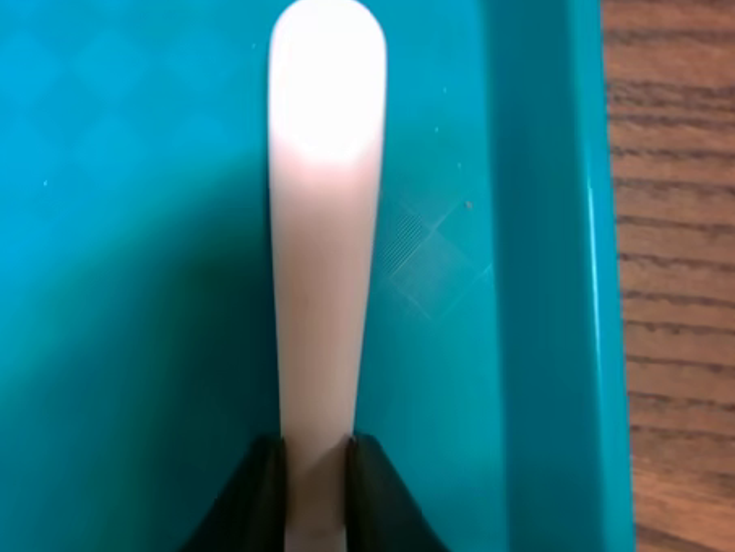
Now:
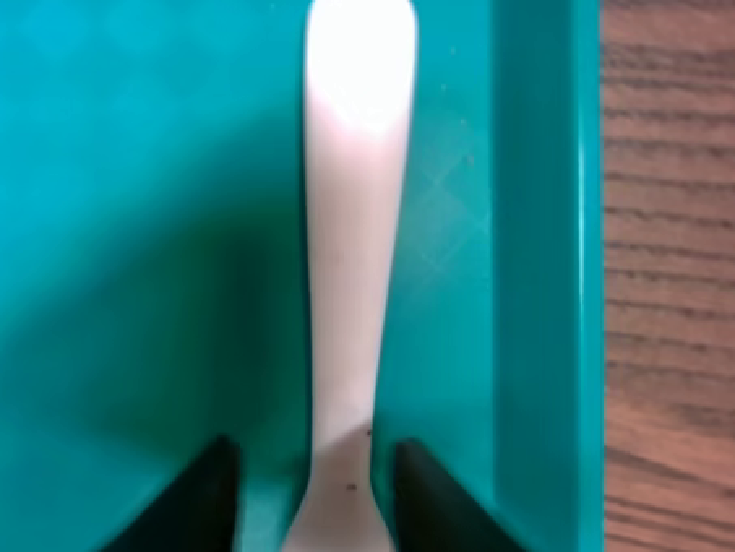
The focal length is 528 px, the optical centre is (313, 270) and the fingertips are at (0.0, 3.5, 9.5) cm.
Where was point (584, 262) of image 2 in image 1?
[600, 313]
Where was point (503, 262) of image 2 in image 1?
[509, 315]
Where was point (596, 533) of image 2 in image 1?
out of view
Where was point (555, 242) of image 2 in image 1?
[568, 294]
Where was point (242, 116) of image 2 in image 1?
[214, 161]
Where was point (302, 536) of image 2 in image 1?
out of view
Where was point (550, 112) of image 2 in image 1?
[556, 151]
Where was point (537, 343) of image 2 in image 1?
[552, 408]
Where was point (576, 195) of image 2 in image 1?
[587, 239]
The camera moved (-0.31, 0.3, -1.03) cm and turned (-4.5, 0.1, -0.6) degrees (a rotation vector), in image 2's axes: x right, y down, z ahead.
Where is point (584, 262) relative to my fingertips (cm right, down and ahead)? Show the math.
Same point in image 1: (600, 313)
Lens distortion: small, but there's too little parallax to triangulate reliably
Estimated depth ~ 9.6 cm
Right of the camera = (x - centre x) * depth / focal length = (584 - 313) * 9.6 / 528 = 4.9 cm
Down from the camera = (y - centre y) * depth / focal length = (262 - 270) * 9.6 / 528 = -0.1 cm
Offset = (right, down, depth) - fingertips = (4.9, -0.1, 9.6) - (0.0, 3.5, 9.5) = (4.9, -3.6, 0.1) cm
Is that point where the fingertips would close? no
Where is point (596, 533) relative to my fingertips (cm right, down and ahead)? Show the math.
Same point in image 1: out of view, so can't triangulate
Estimated depth ~ 9.9 cm
Right of the camera = (x - centre x) * depth / focal length = (596 - 313) * 9.9 / 528 = 5.3 cm
Down from the camera = (y - centre y) * depth / focal length = (533 - 270) * 9.9 / 528 = 4.9 cm
Offset = (right, down, depth) - fingertips = (5.3, 4.9, 9.9) - (0.0, 3.5, 9.5) = (5.3, 1.4, 0.4) cm
Is that point where the fingertips would close? no
